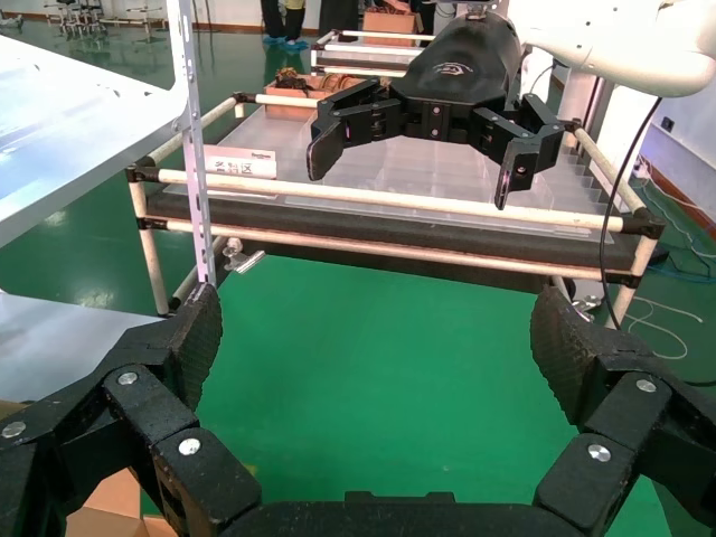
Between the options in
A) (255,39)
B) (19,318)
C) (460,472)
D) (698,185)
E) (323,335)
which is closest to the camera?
(460,472)

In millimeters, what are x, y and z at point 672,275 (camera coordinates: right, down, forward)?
(1522, 36, 2353)

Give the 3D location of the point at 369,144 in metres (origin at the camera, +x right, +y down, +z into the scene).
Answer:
(0.031, -0.331, 1.310)

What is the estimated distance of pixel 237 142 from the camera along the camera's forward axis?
125.7 cm

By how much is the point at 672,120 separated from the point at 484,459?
3.453m

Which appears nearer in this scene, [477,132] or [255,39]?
[477,132]

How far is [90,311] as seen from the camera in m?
0.864

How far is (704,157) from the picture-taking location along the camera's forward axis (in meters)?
2.802

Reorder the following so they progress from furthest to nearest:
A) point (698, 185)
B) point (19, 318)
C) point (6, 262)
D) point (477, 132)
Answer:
1. point (698, 185)
2. point (6, 262)
3. point (19, 318)
4. point (477, 132)

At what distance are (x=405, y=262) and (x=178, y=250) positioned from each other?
1434 millimetres

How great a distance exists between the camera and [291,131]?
1.354 metres

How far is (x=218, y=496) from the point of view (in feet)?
0.248

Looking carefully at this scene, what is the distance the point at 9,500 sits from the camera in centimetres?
7.5

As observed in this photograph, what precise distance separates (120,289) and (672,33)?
205.1cm

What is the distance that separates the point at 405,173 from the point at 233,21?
14.887 feet

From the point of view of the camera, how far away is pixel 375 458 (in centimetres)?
50.8

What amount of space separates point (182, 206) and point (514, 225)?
0.700 m

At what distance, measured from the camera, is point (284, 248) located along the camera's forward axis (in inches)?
40.96

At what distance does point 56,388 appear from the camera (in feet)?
2.339

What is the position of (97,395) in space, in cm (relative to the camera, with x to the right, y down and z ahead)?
(-5.7, 2.8, 10.5)

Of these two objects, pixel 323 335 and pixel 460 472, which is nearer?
pixel 460 472

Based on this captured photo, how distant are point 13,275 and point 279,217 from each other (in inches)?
66.75

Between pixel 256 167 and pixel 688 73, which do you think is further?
pixel 256 167
